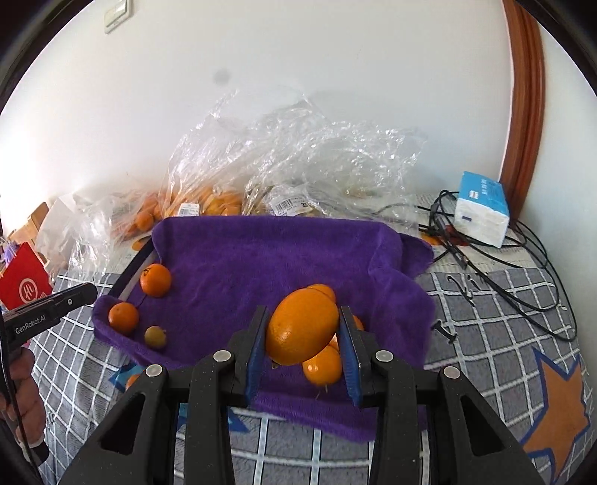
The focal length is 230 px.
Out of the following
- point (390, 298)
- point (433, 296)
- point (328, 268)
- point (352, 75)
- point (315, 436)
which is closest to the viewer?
point (315, 436)

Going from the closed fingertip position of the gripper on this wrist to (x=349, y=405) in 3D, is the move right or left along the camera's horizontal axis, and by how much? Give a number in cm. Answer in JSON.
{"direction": "right", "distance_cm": 2.9}

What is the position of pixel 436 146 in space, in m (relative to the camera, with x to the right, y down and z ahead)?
(0.246, -0.199, 0.337)

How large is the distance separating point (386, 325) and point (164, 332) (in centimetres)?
21.2

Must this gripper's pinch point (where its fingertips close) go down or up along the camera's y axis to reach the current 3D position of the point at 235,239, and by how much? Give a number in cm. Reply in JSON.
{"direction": "up", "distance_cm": 5.6}

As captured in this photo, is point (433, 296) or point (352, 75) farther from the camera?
point (352, 75)

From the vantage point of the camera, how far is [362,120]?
0.328 m

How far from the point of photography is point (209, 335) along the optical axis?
20.5 cm

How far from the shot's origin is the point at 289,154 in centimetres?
32.9

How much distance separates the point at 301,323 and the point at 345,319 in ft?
0.068

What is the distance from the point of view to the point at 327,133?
29.0 cm

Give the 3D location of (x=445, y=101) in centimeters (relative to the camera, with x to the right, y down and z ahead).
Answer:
(25.1, -26.9, 28.0)

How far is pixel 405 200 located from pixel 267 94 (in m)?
0.283

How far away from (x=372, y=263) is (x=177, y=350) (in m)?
0.223

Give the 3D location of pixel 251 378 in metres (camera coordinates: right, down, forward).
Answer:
(-0.018, 0.042, 0.069)

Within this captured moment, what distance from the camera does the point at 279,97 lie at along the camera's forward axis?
0.314 metres

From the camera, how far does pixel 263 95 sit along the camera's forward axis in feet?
1.029

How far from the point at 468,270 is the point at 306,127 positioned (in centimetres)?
30.8

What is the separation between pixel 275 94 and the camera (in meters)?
0.311

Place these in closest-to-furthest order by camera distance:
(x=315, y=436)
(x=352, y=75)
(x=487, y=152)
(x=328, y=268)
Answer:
(x=315, y=436) < (x=328, y=268) < (x=352, y=75) < (x=487, y=152)

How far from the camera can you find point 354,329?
0.094m

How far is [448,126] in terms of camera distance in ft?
1.011

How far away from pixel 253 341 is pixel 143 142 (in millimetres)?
509

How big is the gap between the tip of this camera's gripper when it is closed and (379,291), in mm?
101

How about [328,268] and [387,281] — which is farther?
[328,268]

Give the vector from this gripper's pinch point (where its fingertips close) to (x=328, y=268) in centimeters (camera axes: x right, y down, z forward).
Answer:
(2.7, -2.0, 12.7)

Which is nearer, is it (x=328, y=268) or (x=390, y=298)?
(x=390, y=298)
